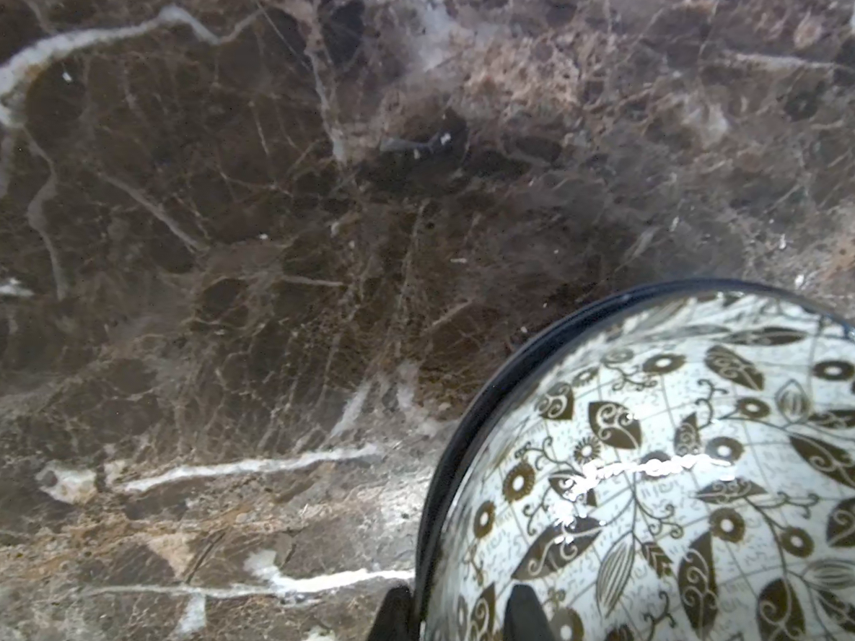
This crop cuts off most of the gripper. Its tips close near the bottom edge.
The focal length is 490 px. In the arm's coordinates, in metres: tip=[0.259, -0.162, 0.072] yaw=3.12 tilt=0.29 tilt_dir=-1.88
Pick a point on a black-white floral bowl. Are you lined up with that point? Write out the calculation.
Black-white floral bowl: at (693, 468)
Where the gripper would land: (455, 621)
Gap right in the picture ≈ 0.070 m
Gap up in the picture ≈ 0.010 m
Picture right, in the arm's axes = (cos(yaw), sin(yaw)) = (cos(3.12), sin(3.12)) = (-1.000, 0.022)
Picture up, in the arm's axes = (-sin(yaw), cos(yaw)) = (-0.022, -1.000)
Move = gap right × picture right + gap up × picture up = 0.070 × (-1.000, 0.022) + 0.010 × (-0.022, -1.000) = (-0.070, -0.008) m
Target = tip + move = (0.259, -0.162) + (-0.070, -0.008) = (0.189, -0.170) m
Length of the move = √((-0.070)² + (-0.008)²) = 0.070 m
Lined up (within 0.02 m)? 0.070 ≥ 0.02, so no
